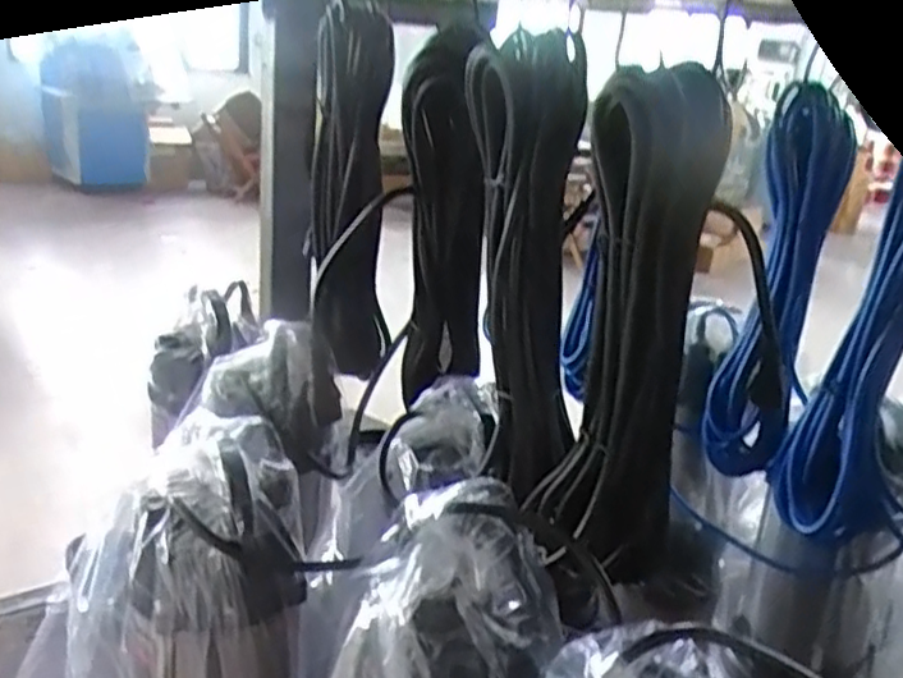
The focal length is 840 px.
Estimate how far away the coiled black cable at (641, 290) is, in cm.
53.4
